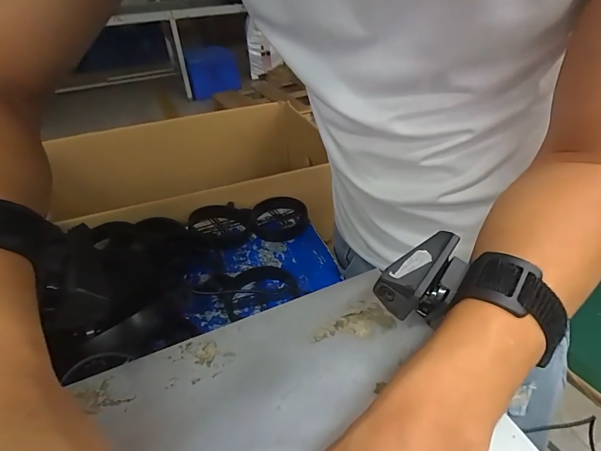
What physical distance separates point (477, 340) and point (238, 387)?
5.82 inches

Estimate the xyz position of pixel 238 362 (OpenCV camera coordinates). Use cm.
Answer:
(-4.3, 9.5, 24.0)

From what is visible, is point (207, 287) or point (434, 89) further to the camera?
point (207, 287)

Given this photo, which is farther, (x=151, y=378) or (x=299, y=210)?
(x=299, y=210)

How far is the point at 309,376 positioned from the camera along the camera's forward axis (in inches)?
9.04

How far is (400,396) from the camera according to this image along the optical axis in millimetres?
161

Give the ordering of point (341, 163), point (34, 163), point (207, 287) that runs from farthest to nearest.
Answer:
point (207, 287) > point (341, 163) > point (34, 163)

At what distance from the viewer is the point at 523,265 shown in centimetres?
19.3

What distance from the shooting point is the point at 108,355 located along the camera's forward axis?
0.337 meters

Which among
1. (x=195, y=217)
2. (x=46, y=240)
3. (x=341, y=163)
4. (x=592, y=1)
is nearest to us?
(x=592, y=1)

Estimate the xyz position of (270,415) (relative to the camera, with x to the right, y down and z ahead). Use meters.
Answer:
(-0.018, 0.117, 0.212)

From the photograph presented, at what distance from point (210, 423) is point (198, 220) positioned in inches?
17.11

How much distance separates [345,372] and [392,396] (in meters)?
0.071

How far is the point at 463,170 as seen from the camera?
0.319 meters

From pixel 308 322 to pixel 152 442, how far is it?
0.122 m

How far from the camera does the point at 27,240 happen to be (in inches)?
8.22

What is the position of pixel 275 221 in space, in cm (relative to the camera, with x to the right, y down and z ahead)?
(-4.4, -0.7, 62.5)

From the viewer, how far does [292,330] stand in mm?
256

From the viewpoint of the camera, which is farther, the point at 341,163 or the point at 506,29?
the point at 341,163

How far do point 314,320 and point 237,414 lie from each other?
8.2 centimetres

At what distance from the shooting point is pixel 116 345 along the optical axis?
0.345 m

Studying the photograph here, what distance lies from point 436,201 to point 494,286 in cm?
15.5

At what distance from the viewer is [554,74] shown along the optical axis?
0.262 m
